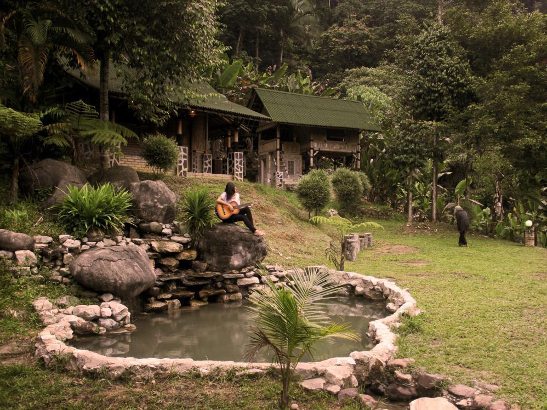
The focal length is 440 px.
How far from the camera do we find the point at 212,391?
16.8ft

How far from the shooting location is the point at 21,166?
1254 centimetres

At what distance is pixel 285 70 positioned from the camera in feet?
121

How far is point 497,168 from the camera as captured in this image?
2012cm

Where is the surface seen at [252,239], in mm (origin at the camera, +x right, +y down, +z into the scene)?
(-530, 897, 11391)

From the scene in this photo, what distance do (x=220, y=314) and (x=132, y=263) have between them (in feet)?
7.18

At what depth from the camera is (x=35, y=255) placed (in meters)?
9.12

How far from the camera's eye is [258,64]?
149 ft

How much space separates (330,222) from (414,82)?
44.0 ft

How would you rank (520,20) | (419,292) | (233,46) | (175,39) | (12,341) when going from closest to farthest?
1. (12,341)
2. (419,292)
3. (175,39)
4. (520,20)
5. (233,46)

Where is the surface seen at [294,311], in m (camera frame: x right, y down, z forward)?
(0.21, 1.08, 4.51)

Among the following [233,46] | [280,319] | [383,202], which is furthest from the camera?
[233,46]

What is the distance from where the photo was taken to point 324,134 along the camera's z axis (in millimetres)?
31578

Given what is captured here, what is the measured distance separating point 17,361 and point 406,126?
2161cm

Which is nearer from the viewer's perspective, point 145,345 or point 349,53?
point 145,345

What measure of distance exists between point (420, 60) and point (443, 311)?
18010 millimetres

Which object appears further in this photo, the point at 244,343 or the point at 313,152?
the point at 313,152

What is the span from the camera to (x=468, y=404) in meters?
4.91

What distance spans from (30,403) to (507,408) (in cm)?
512

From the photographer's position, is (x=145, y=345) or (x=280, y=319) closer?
(x=280, y=319)

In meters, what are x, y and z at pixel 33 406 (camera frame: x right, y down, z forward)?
(-2.58, 2.16, 4.75)

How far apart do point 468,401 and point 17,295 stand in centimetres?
744

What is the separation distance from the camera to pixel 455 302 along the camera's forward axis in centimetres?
886
